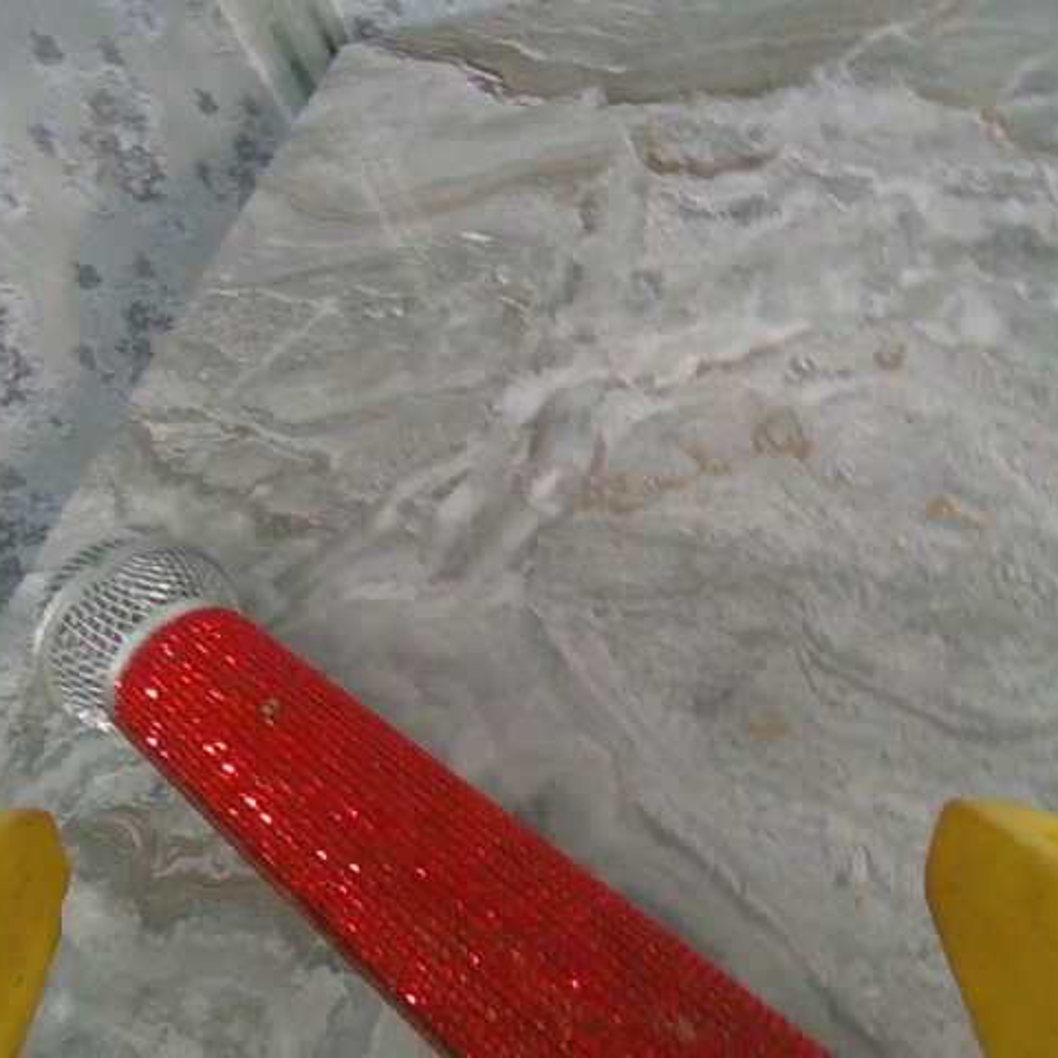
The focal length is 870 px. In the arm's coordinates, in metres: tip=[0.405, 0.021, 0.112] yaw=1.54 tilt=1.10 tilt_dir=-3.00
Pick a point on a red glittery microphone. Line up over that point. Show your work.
Red glittery microphone: at (333, 814)
Going straight down, the gripper lands at: (604, 950)
Error right in the image ≈ -0.047 m
Error up in the image ≈ 0.026 m
Image right, in the arm's axes = (cos(yaw), sin(yaw)) = (cos(1.54), sin(1.54)) = (0.031, 1.000)
Image up, in the arm's axes = (-sin(yaw), cos(yaw)) = (-1.000, 0.031)
Move = error right × image right + error up × image up = -0.047 × (0.031, 1.000) + 0.026 × (-1.000, 0.031) = (-0.027, -0.046) m
Goal = tip + move = (0.405, 0.021) + (-0.027, -0.046) = (0.378, -0.025) m
Distance to move = √((-0.027)² + (-0.046)²) = 0.053 m
Lined up already (within 0.02 m)? 0.053 ≥ 0.02, so no
